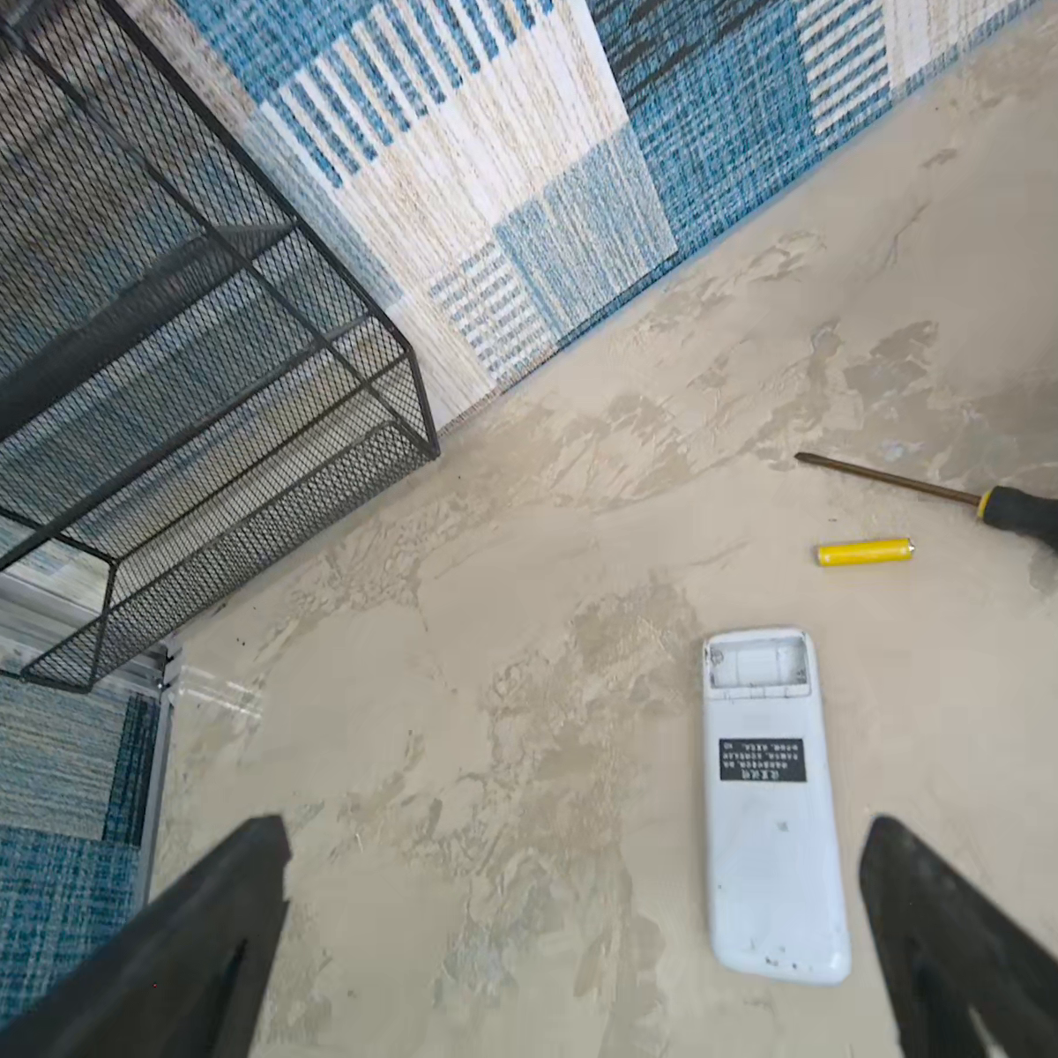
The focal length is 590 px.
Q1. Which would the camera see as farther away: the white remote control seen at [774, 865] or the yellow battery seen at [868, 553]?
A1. The yellow battery.

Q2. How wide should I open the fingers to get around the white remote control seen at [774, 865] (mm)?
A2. 53 millimetres.

